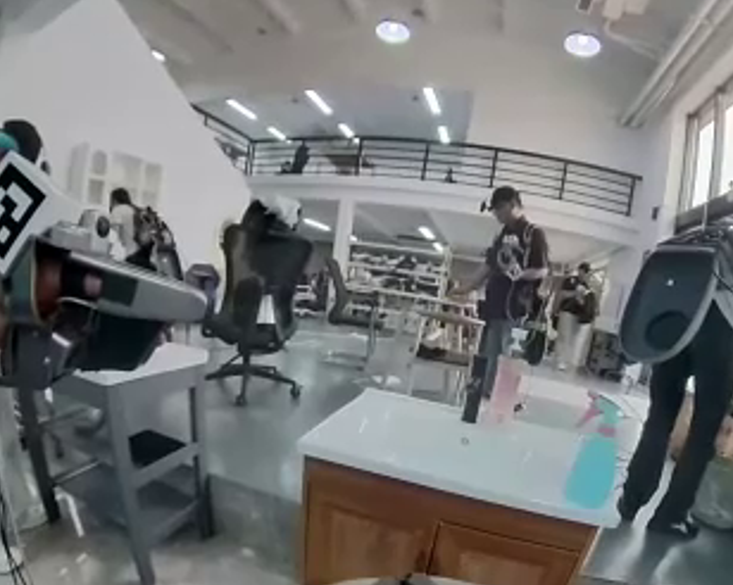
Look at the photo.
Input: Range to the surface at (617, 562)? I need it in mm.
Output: 884 millimetres
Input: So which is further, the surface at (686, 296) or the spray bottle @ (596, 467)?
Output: the surface at (686, 296)
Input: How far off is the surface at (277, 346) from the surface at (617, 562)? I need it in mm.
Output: 2107 millimetres
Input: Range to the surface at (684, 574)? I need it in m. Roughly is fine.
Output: 0.77 metres
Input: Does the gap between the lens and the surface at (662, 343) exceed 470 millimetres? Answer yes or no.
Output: yes
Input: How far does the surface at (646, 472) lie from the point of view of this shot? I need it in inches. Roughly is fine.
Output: 47 inches
